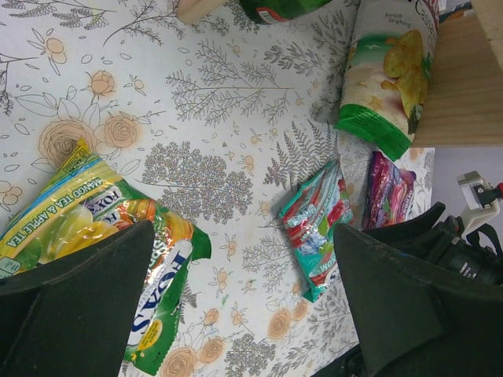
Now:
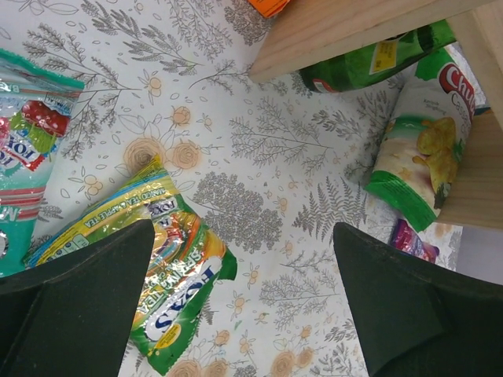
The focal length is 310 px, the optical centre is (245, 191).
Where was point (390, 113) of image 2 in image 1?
[350, 36]
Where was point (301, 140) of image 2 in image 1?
[256, 85]
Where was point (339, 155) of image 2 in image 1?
[301, 95]
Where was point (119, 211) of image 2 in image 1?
[48, 219]
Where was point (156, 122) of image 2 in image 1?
[70, 97]
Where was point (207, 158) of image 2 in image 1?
[149, 128]
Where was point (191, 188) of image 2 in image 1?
[137, 168]
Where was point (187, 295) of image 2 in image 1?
[160, 289]
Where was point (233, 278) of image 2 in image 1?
[208, 256]
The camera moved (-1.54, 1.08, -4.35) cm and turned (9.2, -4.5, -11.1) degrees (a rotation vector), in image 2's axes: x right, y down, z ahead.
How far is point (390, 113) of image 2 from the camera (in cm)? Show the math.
Match in image 1: (350, 36)
Lens distortion: small
Without the rotation = (350, 36) rotated by (-9.2, 4.5, 11.1) degrees = (393, 114)
Disparity in x = 393 − 390 = 3 px, too small to triangulate
Estimated depth ≈ 50.2 cm
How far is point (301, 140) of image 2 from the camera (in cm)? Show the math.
Match in image 1: (256, 85)
Lens distortion: small
Without the rotation = (256, 85) rotated by (-9.2, 4.5, 11.1) degrees = (294, 143)
Disparity in x = 294 − 301 = -7 px, too small to triangulate
Estimated depth ≈ 39.8 cm
